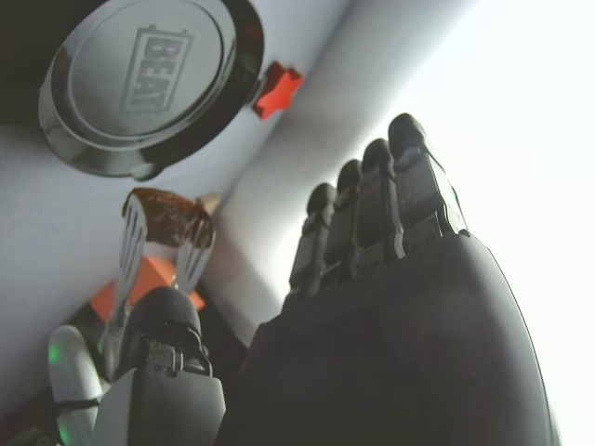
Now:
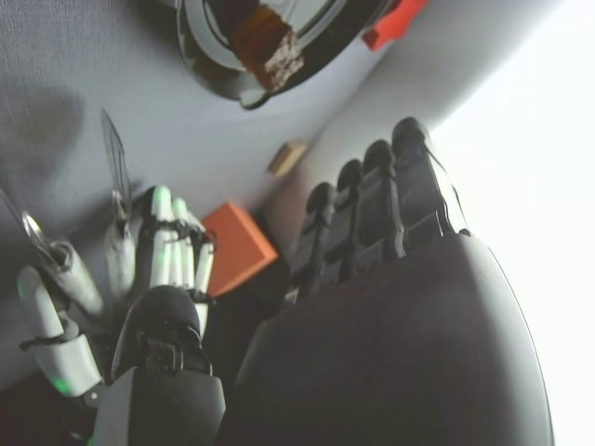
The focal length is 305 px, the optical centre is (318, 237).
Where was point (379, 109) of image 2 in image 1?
[283, 163]
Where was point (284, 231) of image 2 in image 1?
[212, 278]
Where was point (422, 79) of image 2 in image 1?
[315, 138]
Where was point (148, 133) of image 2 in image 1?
[36, 210]
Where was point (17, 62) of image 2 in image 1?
out of view
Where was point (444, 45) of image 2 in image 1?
[328, 111]
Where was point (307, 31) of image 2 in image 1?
[190, 112]
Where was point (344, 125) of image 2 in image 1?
[255, 178]
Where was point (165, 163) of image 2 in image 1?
[61, 232]
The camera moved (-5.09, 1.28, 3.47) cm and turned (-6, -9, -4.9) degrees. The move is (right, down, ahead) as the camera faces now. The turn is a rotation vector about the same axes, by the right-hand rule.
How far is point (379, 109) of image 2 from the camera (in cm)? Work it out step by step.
Match in image 1: (283, 163)
Lens distortion: small
With the camera's turn undone = (283, 163) rotated by (6, 9, 4.9) degrees = (339, 128)
Parallax in x = 339 - 379 = -40 px
Pixels from centre = 339 - 318 = 21 px
Depth = (focal length · move right - pixels from centre · move ahead) / parallax = (305 · (-5.09) - 21 · 3.47) / (-40) = (-1552.45 - 72.87) / (-40) = -1625.32 / (-40) = 40.6 cm
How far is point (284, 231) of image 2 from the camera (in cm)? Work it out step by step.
Match in image 1: (212, 278)
Lens distortion: small
With the camera's turn undone = (212, 278) rotated by (6, 9, 4.9) degrees = (262, 238)
Parallax in x = 262 - 284 = -22 px
Pixels from centre = 262 - 318 = -56 px
Depth = (focal length · move right - pixels from centre · move ahead) / parallax = (305 · (-5.09) - (-56) · 3.47) / (-22) = (-1552.45 - (-194.32)) / (-22) = -1358.13 / (-22) = 61.7 cm
